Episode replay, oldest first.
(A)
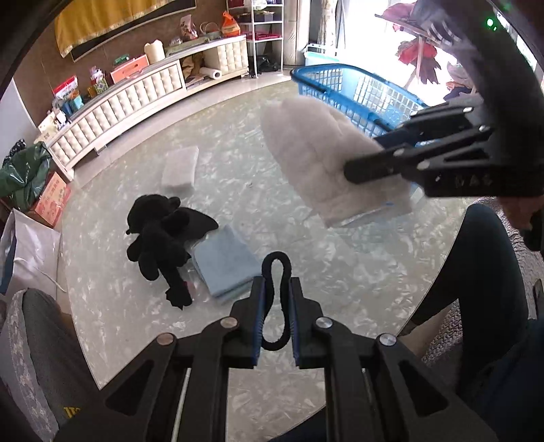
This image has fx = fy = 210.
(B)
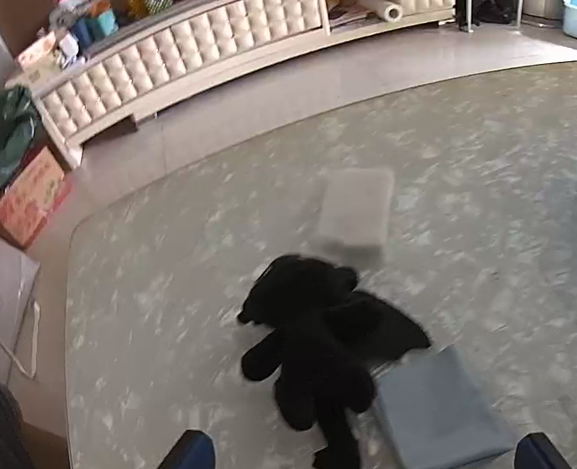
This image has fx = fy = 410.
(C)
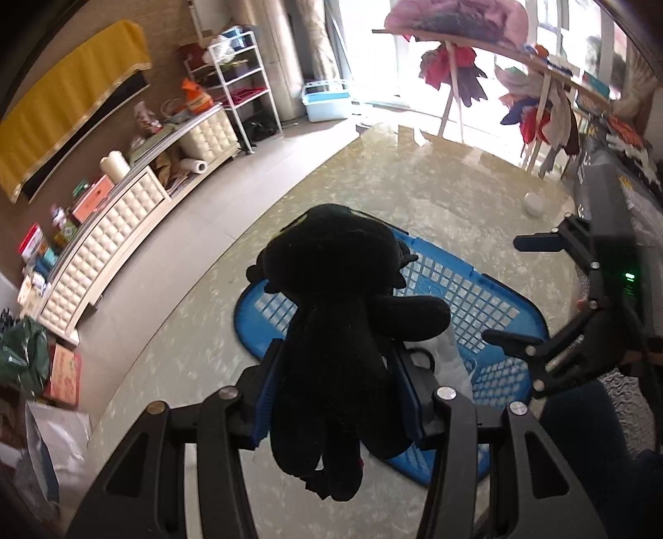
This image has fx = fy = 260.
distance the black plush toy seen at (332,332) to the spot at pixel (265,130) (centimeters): 177.0
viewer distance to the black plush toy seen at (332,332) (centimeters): 9.6
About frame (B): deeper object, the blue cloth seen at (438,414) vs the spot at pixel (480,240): spot at pixel (480,240)
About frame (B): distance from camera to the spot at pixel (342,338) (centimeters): 25.5
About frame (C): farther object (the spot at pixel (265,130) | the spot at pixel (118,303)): spot at pixel (265,130)
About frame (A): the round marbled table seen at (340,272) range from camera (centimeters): 24.0
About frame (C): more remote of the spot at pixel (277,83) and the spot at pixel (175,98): spot at pixel (277,83)
